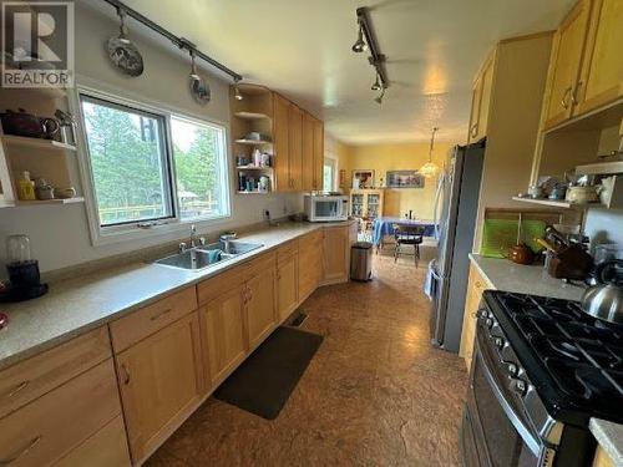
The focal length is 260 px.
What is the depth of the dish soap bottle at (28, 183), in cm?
117.8
